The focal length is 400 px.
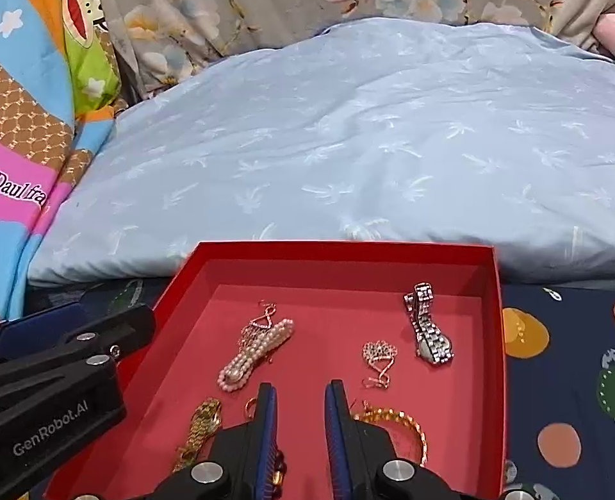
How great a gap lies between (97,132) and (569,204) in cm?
78.1

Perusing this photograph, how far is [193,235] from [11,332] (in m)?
0.237

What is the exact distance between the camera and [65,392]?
78 millimetres

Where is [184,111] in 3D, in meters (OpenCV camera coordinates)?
(-0.241, -0.280, 0.733)

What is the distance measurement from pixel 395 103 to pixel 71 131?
1.823ft

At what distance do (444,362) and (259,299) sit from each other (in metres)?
0.161

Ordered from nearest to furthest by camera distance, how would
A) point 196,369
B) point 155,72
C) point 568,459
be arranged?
point 568,459 → point 196,369 → point 155,72

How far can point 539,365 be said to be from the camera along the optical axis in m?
0.227

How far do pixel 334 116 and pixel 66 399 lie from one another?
20.37 inches

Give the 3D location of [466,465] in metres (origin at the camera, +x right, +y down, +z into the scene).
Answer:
(0.091, 0.118, 0.187)

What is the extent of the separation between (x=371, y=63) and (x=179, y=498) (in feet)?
2.726

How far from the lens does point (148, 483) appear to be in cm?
21.3

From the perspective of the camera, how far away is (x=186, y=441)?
0.756 feet

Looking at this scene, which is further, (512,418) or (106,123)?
(106,123)

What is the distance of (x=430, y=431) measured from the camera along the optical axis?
211 millimetres

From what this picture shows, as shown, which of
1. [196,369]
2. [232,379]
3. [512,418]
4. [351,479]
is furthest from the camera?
[196,369]

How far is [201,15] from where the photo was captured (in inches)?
36.08

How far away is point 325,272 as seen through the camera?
314mm

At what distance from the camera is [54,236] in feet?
1.464

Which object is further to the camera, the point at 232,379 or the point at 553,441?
the point at 232,379

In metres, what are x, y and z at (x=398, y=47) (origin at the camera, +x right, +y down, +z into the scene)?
(0.204, -0.463, 0.803)

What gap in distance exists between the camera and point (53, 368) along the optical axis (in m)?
0.090

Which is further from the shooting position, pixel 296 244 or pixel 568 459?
pixel 296 244
